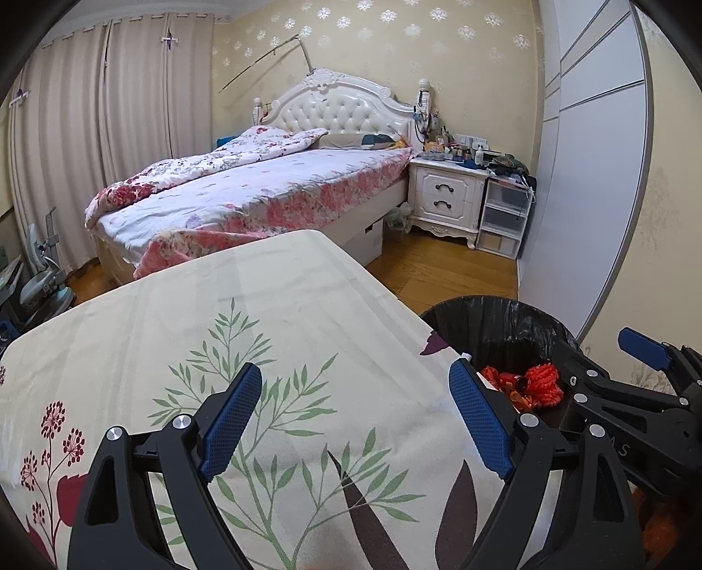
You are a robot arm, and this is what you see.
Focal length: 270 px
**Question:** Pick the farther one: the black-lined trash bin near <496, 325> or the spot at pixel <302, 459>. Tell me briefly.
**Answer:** The black-lined trash bin near <496, 325> lies farther out.

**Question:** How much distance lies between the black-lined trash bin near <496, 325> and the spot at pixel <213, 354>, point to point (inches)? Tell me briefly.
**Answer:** About 15.7 inches apart.

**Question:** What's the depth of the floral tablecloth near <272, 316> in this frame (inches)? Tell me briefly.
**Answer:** The camera is 10.7 inches from the floral tablecloth near <272, 316>.

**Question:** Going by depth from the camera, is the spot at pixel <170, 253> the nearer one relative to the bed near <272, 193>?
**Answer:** Yes.

